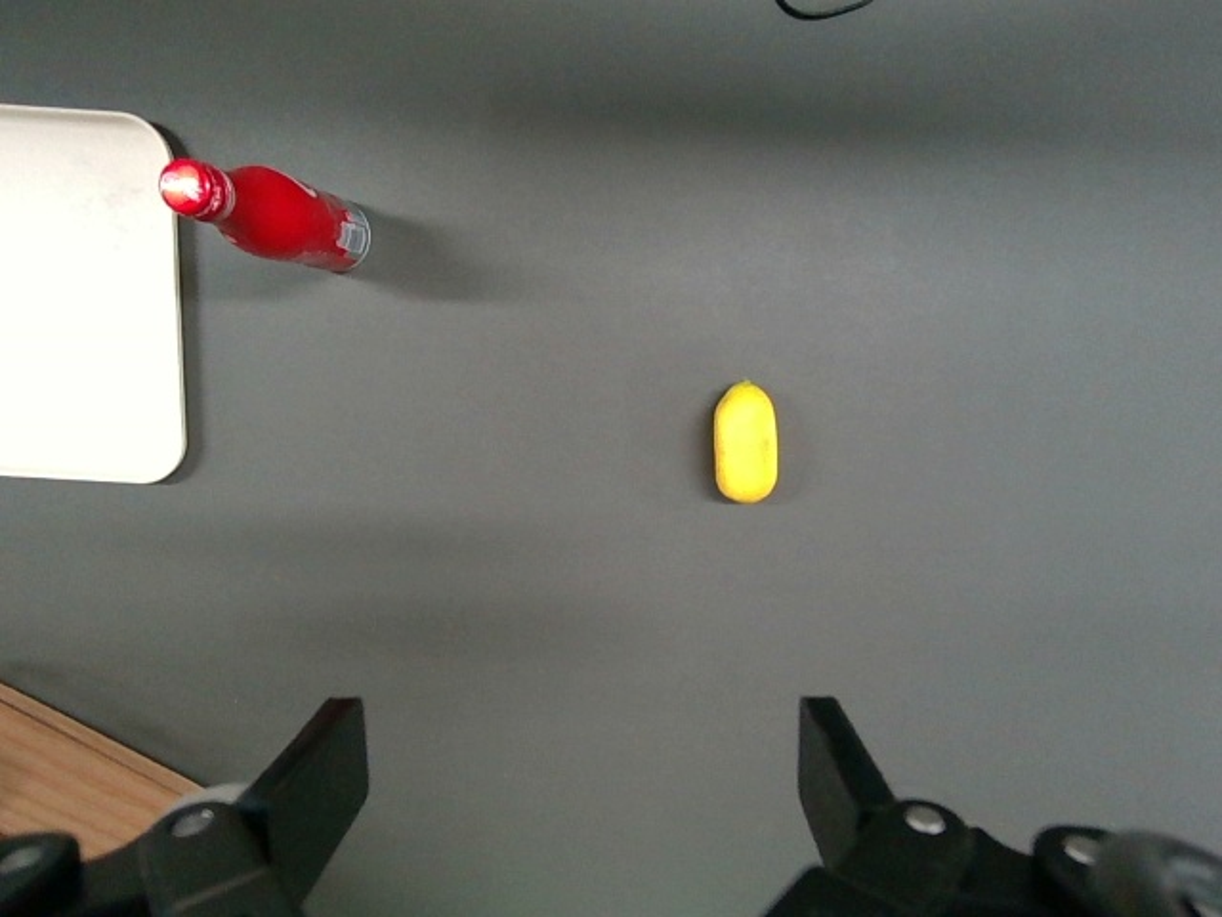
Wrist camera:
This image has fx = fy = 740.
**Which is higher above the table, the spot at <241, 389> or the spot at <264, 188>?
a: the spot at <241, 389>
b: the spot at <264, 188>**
b

